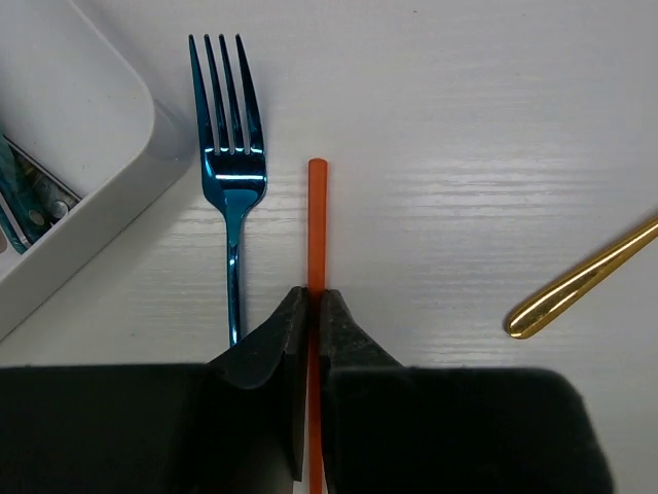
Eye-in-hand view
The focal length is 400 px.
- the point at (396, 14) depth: 14.6 centimeters
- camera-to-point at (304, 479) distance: 15.8 centimeters
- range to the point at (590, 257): 15.0 centimeters
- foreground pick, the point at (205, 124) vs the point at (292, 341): The point at (292, 341)
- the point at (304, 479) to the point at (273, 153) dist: 12.7 centimeters
